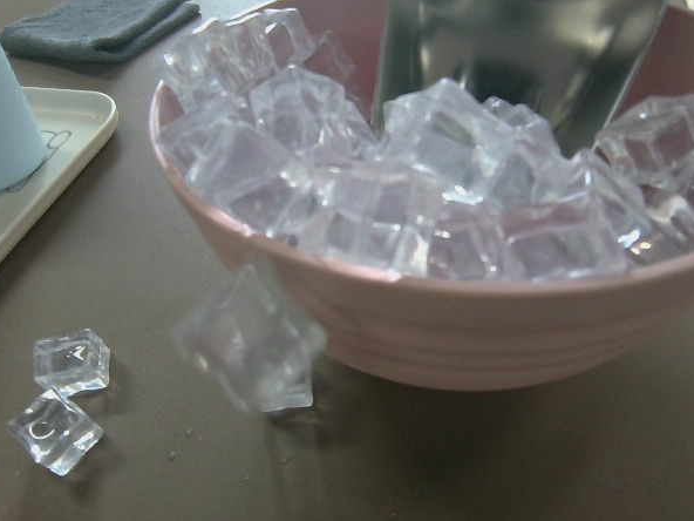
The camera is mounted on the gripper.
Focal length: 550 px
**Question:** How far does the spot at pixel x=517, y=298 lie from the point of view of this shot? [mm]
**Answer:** 111 millimeters

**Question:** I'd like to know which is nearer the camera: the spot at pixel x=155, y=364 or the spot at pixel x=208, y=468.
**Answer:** the spot at pixel x=208, y=468

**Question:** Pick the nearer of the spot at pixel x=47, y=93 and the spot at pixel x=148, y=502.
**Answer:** the spot at pixel x=148, y=502

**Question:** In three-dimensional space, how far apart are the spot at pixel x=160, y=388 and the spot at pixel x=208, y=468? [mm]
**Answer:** 43 millimeters

